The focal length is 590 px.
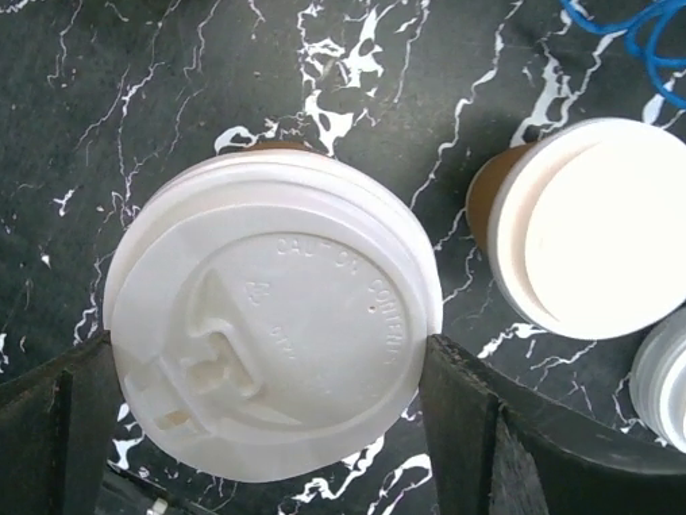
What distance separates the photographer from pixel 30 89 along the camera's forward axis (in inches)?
11.62

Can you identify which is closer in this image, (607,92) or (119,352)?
(119,352)

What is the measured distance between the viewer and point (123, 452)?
0.34 m

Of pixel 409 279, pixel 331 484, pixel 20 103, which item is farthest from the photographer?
pixel 331 484

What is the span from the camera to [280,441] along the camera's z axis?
15.0cm

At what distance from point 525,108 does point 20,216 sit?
280mm

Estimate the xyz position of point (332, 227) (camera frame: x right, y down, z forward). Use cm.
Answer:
(-0.2, -0.6, 12.3)

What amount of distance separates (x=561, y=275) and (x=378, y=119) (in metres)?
0.13

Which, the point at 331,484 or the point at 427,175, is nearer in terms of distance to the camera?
the point at 427,175

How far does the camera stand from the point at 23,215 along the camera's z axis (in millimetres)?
309

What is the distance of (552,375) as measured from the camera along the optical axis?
35.7cm

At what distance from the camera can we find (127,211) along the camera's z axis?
31.4cm

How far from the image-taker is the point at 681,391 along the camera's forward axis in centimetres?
32.9

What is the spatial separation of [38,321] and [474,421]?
294 millimetres

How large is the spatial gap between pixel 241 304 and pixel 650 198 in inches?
7.04

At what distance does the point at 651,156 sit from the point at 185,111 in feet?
0.71

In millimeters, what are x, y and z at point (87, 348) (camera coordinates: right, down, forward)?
(-57, 20, 125)

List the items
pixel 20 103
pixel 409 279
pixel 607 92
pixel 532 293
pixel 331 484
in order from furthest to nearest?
1. pixel 331 484
2. pixel 607 92
3. pixel 20 103
4. pixel 532 293
5. pixel 409 279

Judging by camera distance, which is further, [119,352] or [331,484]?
[331,484]

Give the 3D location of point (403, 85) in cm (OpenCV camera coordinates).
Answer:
(3.1, -9.0, 31.3)

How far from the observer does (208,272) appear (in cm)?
12.7

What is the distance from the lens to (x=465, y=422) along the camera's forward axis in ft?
0.36

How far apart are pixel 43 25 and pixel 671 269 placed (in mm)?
311
